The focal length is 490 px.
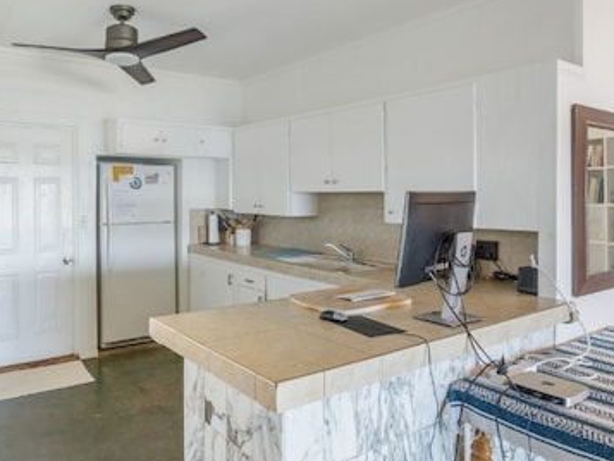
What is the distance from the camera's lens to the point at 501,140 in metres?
2.78

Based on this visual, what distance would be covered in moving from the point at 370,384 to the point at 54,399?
102 inches

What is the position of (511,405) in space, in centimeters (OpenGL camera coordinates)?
(64, -56, -184)

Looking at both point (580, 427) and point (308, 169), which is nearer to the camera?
point (580, 427)

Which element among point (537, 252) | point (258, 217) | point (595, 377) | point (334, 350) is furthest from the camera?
point (258, 217)

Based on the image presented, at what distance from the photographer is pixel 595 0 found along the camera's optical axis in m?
2.84

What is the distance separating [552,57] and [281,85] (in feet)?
7.46

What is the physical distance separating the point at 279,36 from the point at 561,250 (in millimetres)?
2263

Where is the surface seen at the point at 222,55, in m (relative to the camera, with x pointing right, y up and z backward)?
(-0.72, 1.47, -3.94)

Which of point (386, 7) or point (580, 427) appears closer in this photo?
point (580, 427)

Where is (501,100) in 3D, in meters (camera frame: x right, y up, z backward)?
(0.98, 0.69, -2.75)

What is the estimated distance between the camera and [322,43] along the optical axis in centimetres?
381

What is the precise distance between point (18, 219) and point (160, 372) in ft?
5.52

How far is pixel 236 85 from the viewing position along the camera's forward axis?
4879 mm

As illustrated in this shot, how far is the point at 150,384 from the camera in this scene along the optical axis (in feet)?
11.8

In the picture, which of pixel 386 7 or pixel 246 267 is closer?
pixel 386 7

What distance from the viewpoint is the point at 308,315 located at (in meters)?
2.08

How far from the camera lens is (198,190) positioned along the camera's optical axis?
474 cm

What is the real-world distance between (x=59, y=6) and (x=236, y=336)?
2.33m

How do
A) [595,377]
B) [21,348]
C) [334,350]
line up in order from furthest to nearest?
[21,348] > [595,377] > [334,350]

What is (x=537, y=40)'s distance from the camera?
291 cm

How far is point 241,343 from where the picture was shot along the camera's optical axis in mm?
1661

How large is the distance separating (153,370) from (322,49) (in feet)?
9.62
